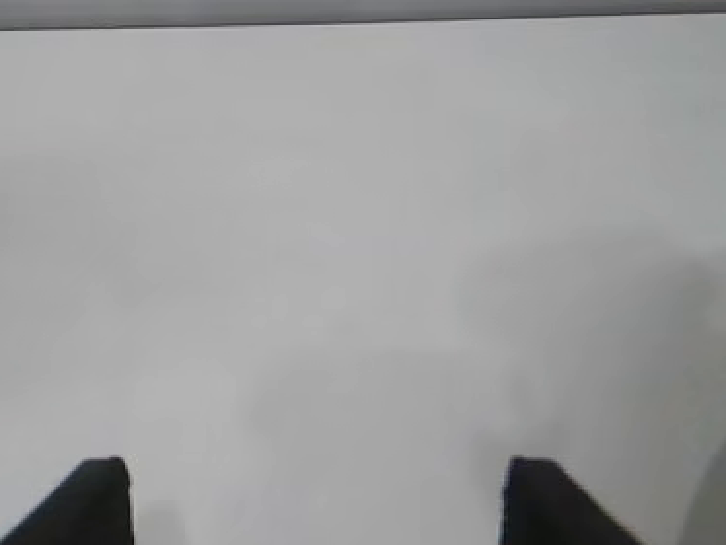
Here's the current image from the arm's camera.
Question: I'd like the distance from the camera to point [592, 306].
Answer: roughly 336 millimetres

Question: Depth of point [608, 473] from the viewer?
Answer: roughly 308 millimetres

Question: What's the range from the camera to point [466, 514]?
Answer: roughly 283 millimetres

